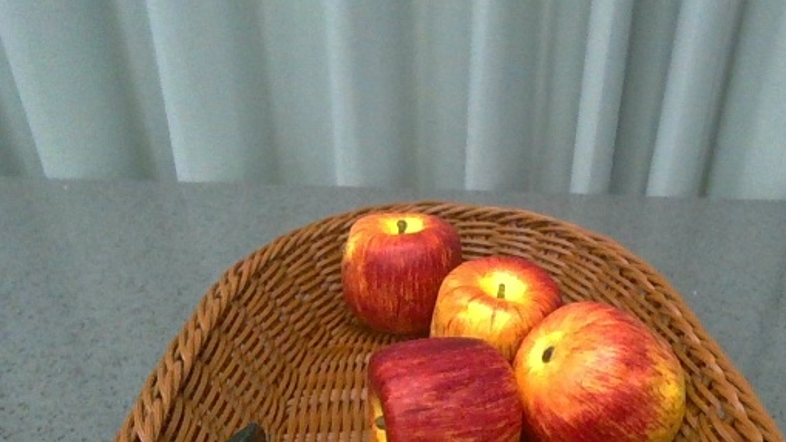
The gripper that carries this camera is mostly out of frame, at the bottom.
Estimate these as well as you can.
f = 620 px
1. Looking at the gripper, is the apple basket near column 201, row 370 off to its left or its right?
left
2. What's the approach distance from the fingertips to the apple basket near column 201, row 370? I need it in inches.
5.4
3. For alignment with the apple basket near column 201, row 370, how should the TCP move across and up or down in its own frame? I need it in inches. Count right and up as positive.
[-4.8, -3.5]
